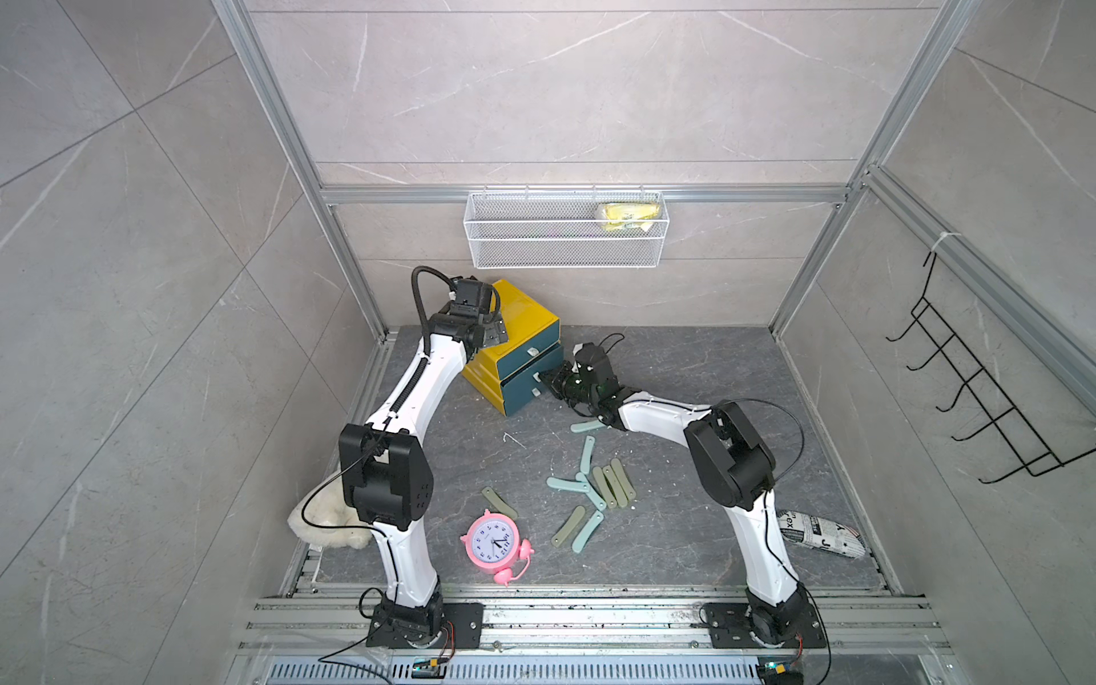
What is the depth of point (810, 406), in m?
1.122
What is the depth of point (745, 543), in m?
0.630
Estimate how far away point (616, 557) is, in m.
0.832
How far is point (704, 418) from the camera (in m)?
0.609
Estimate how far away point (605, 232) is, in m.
0.906
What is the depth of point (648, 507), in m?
0.897
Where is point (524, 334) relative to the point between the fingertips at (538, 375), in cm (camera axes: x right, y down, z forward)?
-2.8, -9.2, -7.2
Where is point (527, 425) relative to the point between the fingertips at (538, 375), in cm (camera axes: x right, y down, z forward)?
-2.9, 12.3, 4.1
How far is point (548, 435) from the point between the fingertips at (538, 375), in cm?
15.0
